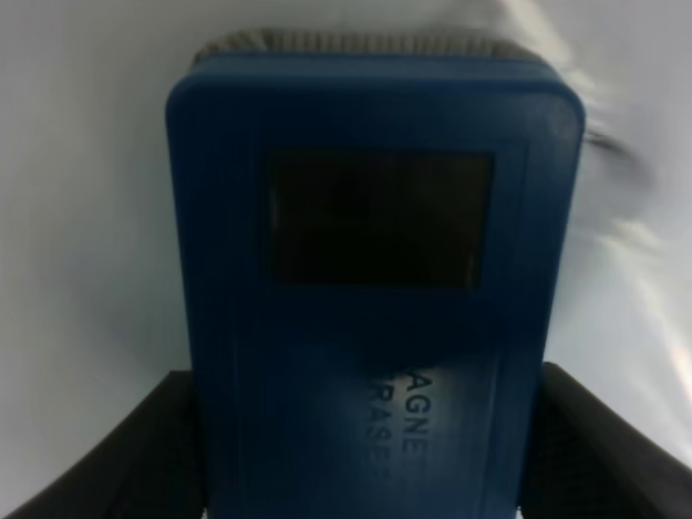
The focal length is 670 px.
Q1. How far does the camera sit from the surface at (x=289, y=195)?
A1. 96 millimetres

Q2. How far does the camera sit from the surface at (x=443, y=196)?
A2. 96 millimetres

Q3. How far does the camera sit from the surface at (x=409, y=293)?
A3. 102 millimetres

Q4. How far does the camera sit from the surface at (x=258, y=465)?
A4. 114 millimetres

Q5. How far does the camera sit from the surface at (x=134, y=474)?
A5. 83 millimetres

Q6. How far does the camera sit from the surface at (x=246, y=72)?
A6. 92 millimetres

